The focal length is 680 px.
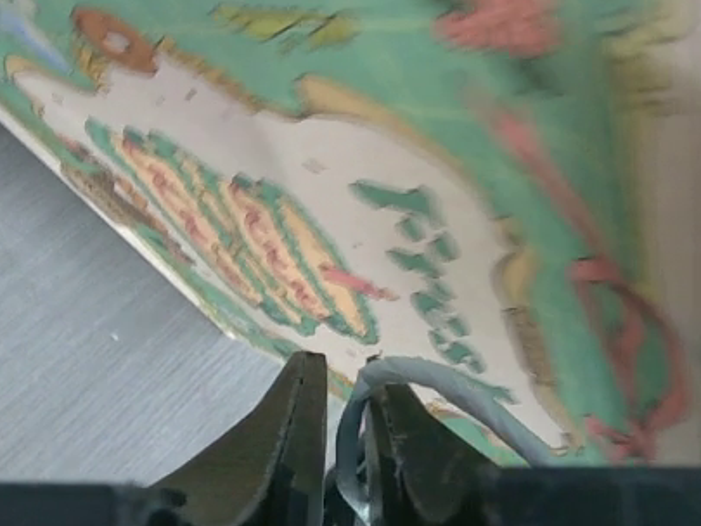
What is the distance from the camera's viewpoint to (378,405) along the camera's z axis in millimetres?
109

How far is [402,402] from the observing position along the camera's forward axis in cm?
10.9

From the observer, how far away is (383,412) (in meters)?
0.10

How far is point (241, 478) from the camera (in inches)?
3.08

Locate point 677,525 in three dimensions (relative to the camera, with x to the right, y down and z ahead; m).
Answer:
(0.016, 0.013, 0.032)

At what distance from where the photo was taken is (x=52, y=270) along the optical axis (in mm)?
270

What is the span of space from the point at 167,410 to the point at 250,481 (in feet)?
0.86

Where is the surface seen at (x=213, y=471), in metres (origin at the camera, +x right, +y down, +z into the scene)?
(-0.016, 0.025, 0.081)

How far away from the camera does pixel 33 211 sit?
0.26 metres

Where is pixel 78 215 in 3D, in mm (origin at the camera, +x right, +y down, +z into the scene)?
(-108, -19, 272)

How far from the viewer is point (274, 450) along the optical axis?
0.09 meters

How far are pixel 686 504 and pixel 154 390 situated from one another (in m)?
0.31

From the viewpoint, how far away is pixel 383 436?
0.312 ft

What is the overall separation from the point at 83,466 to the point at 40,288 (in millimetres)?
88

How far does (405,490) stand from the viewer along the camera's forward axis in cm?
7.2

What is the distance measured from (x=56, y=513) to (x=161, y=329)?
11.34 inches
